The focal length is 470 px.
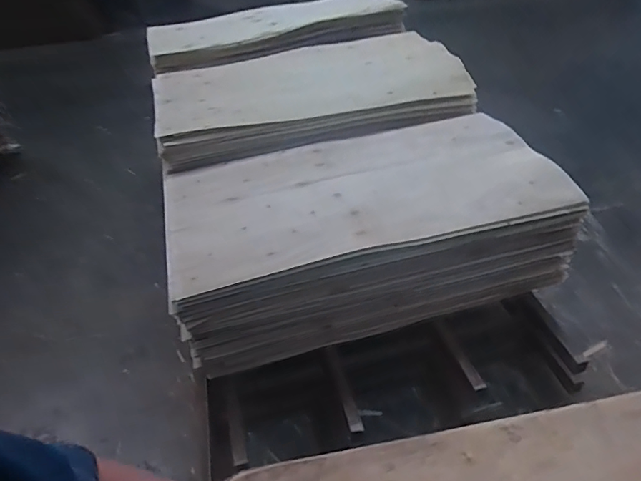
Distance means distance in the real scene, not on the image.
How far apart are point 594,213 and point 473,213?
4.350 ft

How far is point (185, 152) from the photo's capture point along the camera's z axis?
1730 millimetres

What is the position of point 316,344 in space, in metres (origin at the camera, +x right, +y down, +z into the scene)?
(-0.012, 0.327, 1.491)

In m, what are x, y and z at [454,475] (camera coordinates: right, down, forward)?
(0.174, 0.305, 0.614)

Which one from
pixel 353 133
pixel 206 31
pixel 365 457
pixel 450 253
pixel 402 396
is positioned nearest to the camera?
pixel 365 457

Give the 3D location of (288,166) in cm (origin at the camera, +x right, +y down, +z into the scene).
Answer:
(-11.1, -25.8, 165.1)

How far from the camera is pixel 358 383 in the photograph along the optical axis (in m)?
1.573

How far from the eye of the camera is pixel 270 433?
1507 millimetres

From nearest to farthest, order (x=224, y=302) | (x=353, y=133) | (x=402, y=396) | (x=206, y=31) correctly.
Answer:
(x=224, y=302), (x=402, y=396), (x=353, y=133), (x=206, y=31)

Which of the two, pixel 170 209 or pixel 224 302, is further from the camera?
pixel 170 209

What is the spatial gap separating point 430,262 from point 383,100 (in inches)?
30.85

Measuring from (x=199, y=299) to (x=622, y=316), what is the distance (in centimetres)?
162.6

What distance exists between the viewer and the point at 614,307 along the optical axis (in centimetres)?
189.1

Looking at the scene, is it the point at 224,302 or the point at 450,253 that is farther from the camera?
the point at 450,253

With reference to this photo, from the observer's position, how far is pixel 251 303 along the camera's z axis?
1.308m

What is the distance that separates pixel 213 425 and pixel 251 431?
12.1cm

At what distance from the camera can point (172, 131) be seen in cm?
172.2

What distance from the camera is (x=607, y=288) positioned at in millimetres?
1975

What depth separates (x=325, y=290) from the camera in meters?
1.368

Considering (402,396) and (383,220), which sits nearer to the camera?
(383,220)

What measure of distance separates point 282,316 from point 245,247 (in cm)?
22.4

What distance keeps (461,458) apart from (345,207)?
36.29 inches

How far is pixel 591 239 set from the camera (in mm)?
2271
